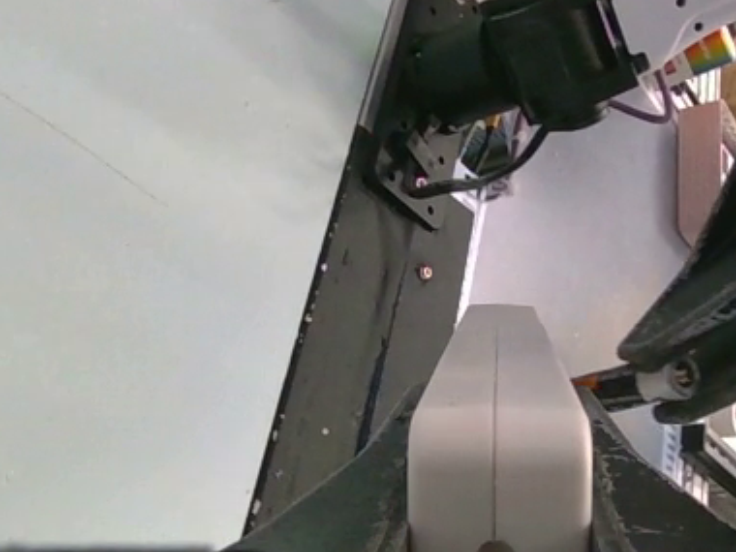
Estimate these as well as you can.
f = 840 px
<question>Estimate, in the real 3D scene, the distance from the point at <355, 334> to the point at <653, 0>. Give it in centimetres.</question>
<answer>25.4 cm.</answer>
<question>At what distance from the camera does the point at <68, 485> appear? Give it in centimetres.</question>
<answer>35.7 cm.</answer>
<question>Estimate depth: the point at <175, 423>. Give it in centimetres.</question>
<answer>39.8 cm.</answer>
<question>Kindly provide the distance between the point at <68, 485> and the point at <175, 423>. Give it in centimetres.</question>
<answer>5.5 cm.</answer>
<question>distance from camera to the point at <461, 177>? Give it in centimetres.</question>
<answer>58.9 cm.</answer>
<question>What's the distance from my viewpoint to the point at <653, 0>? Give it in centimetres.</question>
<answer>45.0 cm.</answer>
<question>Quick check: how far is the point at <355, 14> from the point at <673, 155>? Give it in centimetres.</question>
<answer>51.7 cm.</answer>
